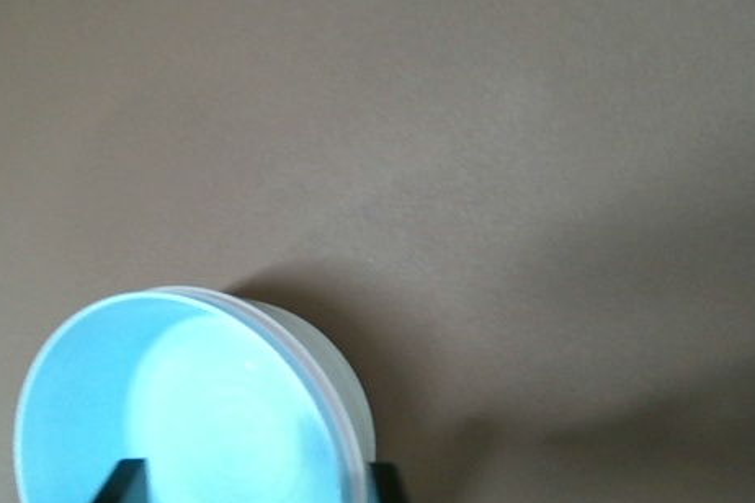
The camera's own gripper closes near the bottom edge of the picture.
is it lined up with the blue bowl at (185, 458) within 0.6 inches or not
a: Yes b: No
b

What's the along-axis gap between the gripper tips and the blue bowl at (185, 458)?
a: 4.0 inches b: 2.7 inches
b

